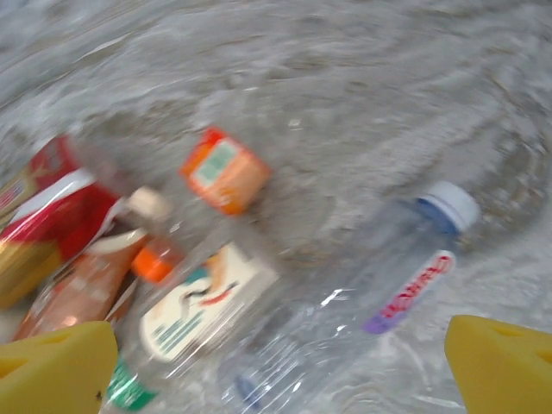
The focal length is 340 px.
What's the along-axis gap between the gripper tips and the white cap located at (x=461, y=207)? Give it in m. Format: JSON
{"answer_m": 0.104}
Estimate how far the white cap located at (x=461, y=207) sits to the left or right of the gripper tips. Give it in m. Format: JSON Count right as positive.
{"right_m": 0.105}
